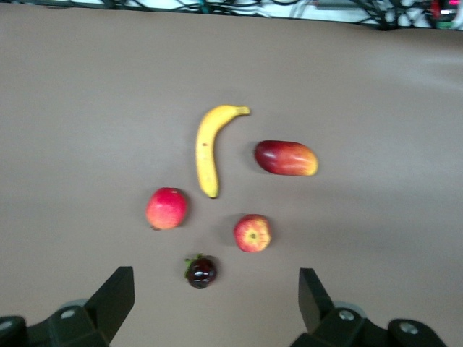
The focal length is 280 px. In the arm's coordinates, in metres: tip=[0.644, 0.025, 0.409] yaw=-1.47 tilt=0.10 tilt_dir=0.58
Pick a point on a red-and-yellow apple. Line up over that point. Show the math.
Red-and-yellow apple: at (251, 231)
Spot straight below the gripper: (239, 207)
Error right in the picture ≈ 0.024 m
Error up in the picture ≈ -0.040 m
Picture right, in the arm's axes = (cos(yaw), sin(yaw)) = (cos(-1.47), sin(-1.47)) = (0.101, -0.995)
Picture up, in the arm's axes = (-sin(yaw), cos(yaw)) = (0.995, 0.101)
Move = error right × picture right + error up × picture up = 0.024 × (0.101, -0.995) + (-0.040) × (0.995, 0.101) = (-0.037, -0.028) m
Target = tip + move = (0.644, 0.025) + (-0.037, -0.028) = (0.607, -0.003) m
Distance to move = √((-0.037)² + (-0.028)²) = 0.046 m
Lined up already (within 0.02 m)? 0.046 ≥ 0.02, so no
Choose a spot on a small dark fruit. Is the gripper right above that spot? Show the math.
Small dark fruit: at (201, 271)
Spot straight below the gripper: (239, 207)
Error right in the picture ≈ -0.074 m
Error up in the picture ≈ -0.118 m
Picture right, in the arm's axes = (cos(yaw), sin(yaw)) = (cos(-1.47), sin(-1.47)) = (0.101, -0.995)
Picture up, in the arm's axes = (-sin(yaw), cos(yaw)) = (0.995, 0.101)
Move = error right × picture right + error up × picture up = -0.074 × (0.101, -0.995) + (-0.118) × (0.995, 0.101) = (-0.125, 0.062) m
Target = tip + move = (0.644, 0.025) + (-0.125, 0.062) = (0.519, 0.087) m
Distance to move = √((-0.125)² + 0.062²) = 0.140 m
Lined up (within 0.02 m)? 0.140 ≥ 0.02, so no
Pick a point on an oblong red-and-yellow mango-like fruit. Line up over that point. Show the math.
Oblong red-and-yellow mango-like fruit: at (288, 158)
Spot straight below the gripper: (239, 207)
Error right in the picture ≈ 0.095 m
Error up in the picture ≈ 0.094 m
Picture right, in the arm's axes = (cos(yaw), sin(yaw)) = (cos(-1.47), sin(-1.47)) = (0.101, -0.995)
Picture up, in the arm's axes = (-sin(yaw), cos(yaw)) = (0.995, 0.101)
Move = error right × picture right + error up × picture up = 0.095 × (0.101, -0.995) + 0.094 × (0.995, 0.101) = (0.103, -0.085) m
Target = tip + move = (0.644, 0.025) + (0.103, -0.085) = (0.747, -0.060) m
Distance to move = √(0.103² + (-0.085)²) = 0.134 m
Lined up already (within 0.02 m)? 0.134 ≥ 0.02, so no
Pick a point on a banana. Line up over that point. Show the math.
Banana: at (221, 115)
Spot straight below the gripper: (239, 207)
Error right in the picture ≈ -0.030 m
Error up in the picture ≈ 0.182 m
Picture right, in the arm's axes = (cos(yaw), sin(yaw)) = (cos(-1.47), sin(-1.47)) = (0.101, -0.995)
Picture up, in the arm's axes = (-sin(yaw), cos(yaw)) = (0.995, 0.101)
Move = error right × picture right + error up × picture up = -0.030 × (0.101, -0.995) + 0.182 × (0.995, 0.101) = (0.178, 0.048) m
Target = tip + move = (0.644, 0.025) + (0.178, 0.048) = (0.822, 0.073) m
Distance to move = √(0.178² + 0.048²) = 0.184 m
Lined up already (within 0.02 m)? 0.184 ≥ 0.02, so no
